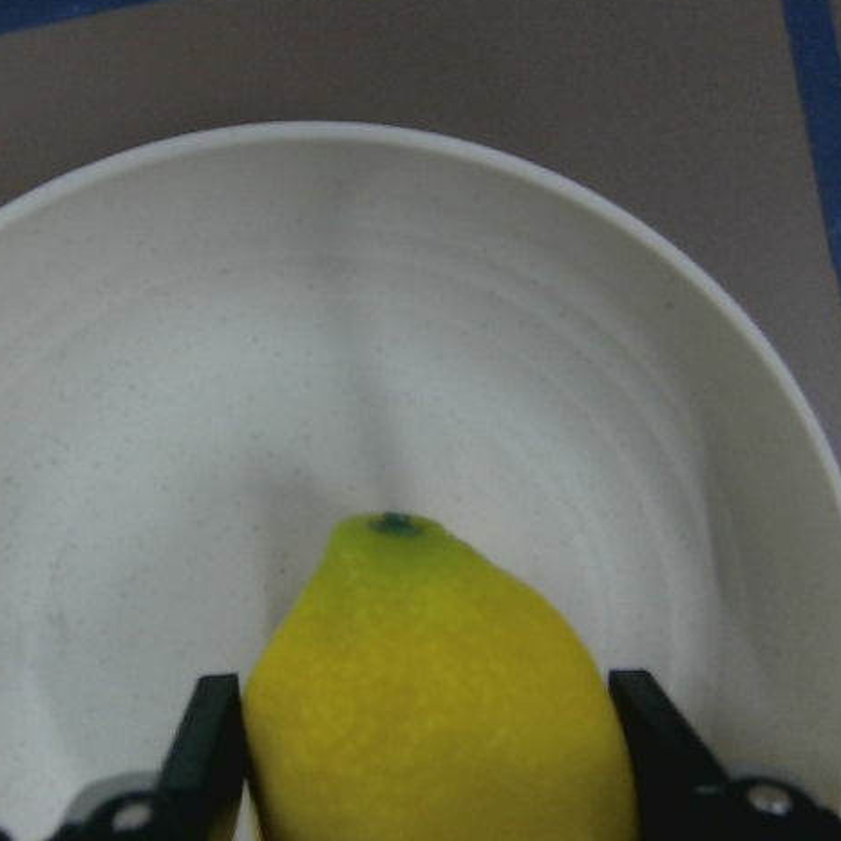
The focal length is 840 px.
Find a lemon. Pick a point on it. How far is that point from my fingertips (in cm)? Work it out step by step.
Where the fingertips would meet: pixel (421, 709), depth ≈ 16.0 cm
Lemon: pixel (425, 704), depth ≈ 11.8 cm
Ahead = object depth - fingertip depth = 11.8 - 16.0 = -4.2 cm
Right of the fingertips ≈ -0.3 cm
Down from the fingertips ≈ -1.6 cm
Total distance = √(ahead² + right² + down²) = √((-4.2)² + (-0.3)² + (-1.6)²) = 4.5 cm
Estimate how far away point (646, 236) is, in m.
0.140
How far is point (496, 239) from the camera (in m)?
0.151
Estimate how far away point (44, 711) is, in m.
0.163
